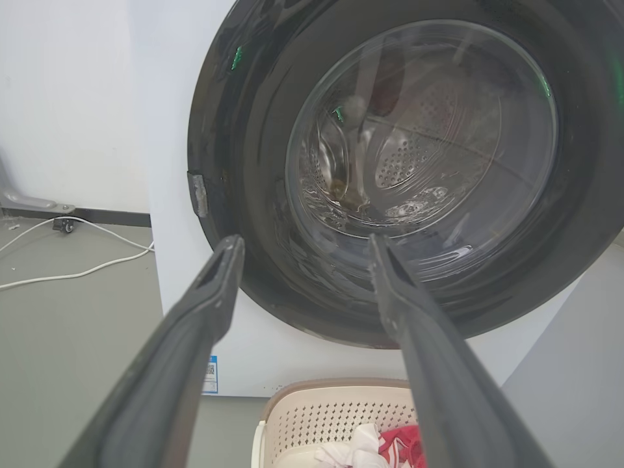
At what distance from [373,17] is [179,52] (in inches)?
7.14

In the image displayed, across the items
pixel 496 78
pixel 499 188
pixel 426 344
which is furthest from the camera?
pixel 499 188

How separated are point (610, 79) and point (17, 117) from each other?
1269 millimetres

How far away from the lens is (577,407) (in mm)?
675

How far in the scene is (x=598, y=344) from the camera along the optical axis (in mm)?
840

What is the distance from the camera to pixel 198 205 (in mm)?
332

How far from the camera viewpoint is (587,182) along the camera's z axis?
347 mm

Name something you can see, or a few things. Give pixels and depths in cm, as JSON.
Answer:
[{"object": "basket", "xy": [328, 415], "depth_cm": 54.1}]

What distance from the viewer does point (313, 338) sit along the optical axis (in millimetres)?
508

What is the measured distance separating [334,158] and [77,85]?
835 mm

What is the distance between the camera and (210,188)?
0.330 meters

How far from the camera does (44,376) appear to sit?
61.7 cm

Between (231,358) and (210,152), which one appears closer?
(210,152)

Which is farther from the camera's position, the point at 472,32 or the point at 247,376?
the point at 247,376

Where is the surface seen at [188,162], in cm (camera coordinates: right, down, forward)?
(-12.6, -7.3, 32.0)

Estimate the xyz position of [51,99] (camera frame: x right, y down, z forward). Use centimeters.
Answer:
(-71.4, -36.7, 83.0)

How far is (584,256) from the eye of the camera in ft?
1.251

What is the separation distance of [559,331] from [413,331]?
3.504 ft
